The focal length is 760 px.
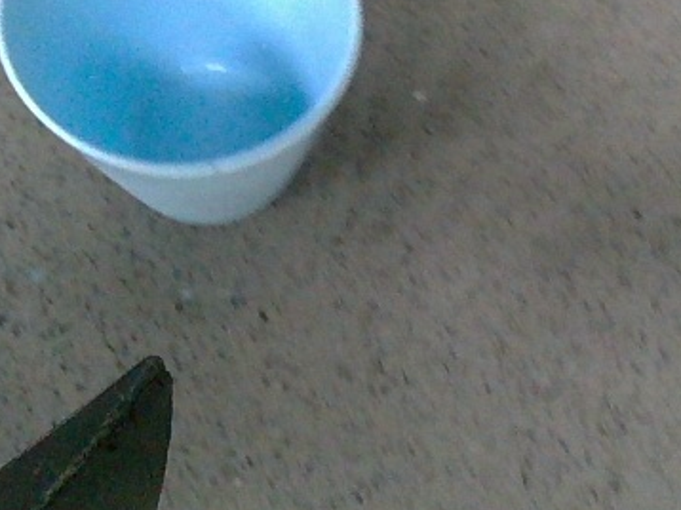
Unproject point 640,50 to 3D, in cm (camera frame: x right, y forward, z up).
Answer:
(10.8, 26.0, 7.4)

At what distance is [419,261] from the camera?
23.4cm

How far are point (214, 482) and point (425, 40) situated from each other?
0.15 m

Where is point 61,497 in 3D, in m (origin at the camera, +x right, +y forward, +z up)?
(-0.027, 0.077, -0.023)

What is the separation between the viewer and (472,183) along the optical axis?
0.794ft

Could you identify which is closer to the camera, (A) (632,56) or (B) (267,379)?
(B) (267,379)

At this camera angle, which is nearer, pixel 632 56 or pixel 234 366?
pixel 234 366

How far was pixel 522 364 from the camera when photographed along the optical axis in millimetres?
230

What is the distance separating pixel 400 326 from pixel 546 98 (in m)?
0.10

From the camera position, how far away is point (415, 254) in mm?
235

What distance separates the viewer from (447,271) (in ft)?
0.77

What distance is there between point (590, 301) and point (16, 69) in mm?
173

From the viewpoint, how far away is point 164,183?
0.16m

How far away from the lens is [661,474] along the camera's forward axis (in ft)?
0.74

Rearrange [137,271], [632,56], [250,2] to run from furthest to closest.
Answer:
[632,56]
[137,271]
[250,2]

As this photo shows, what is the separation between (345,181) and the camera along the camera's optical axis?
238mm

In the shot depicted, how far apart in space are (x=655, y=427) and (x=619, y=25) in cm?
14.1

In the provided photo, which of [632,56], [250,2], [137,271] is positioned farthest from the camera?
[632,56]

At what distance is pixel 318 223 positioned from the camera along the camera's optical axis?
0.768ft

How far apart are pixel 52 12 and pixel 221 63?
70 mm

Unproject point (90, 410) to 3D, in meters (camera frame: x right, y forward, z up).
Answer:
(-0.028, 0.090, -0.017)
